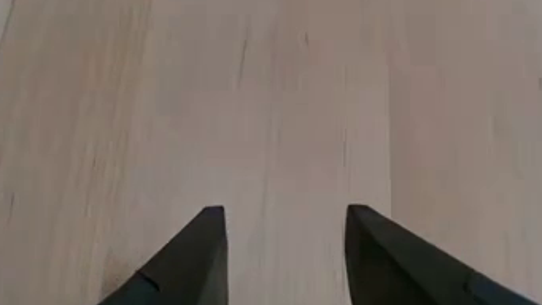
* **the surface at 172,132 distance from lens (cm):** 17.1
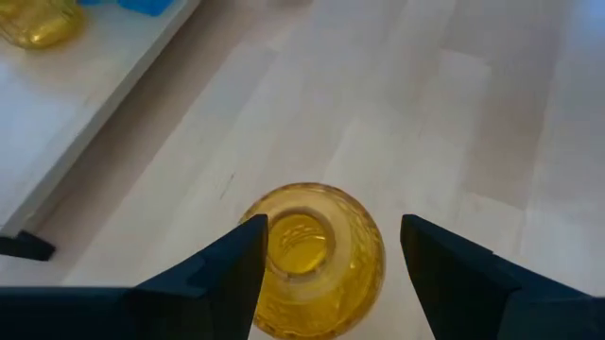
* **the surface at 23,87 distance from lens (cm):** 24.6
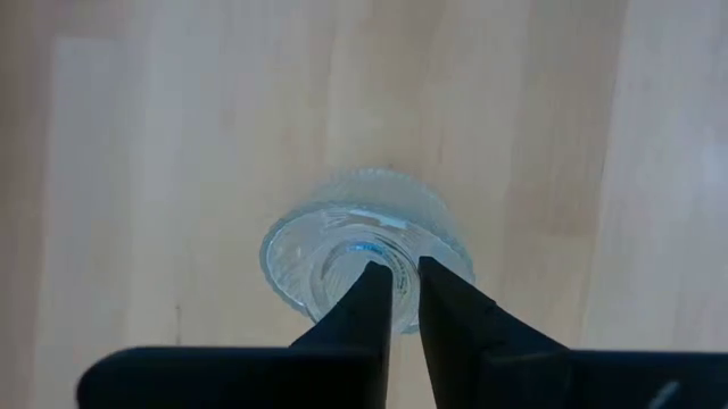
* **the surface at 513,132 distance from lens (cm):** 18.1
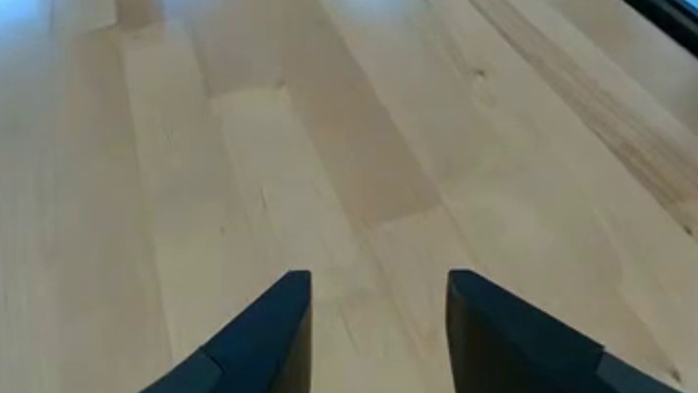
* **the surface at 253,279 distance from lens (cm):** 28.9
